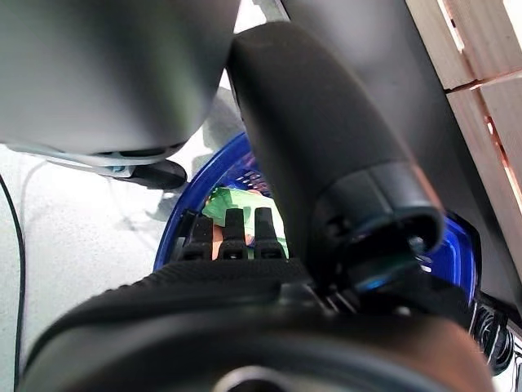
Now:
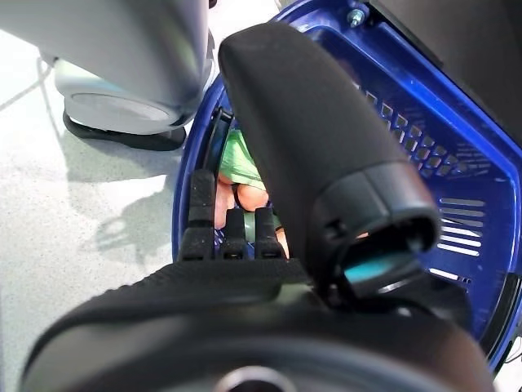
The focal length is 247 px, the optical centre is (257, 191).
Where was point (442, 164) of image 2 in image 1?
hidden
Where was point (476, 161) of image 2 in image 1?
hidden
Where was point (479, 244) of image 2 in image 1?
hidden
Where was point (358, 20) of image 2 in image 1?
hidden
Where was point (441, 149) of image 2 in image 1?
hidden
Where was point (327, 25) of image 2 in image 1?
hidden
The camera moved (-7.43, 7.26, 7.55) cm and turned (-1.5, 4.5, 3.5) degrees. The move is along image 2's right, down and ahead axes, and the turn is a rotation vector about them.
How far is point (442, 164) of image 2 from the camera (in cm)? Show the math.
Match in image 1: hidden, so can't triangulate
Depth: about 37.0 cm
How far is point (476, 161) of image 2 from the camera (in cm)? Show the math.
Match in image 1: hidden, so can't triangulate
Depth: about 33.5 cm
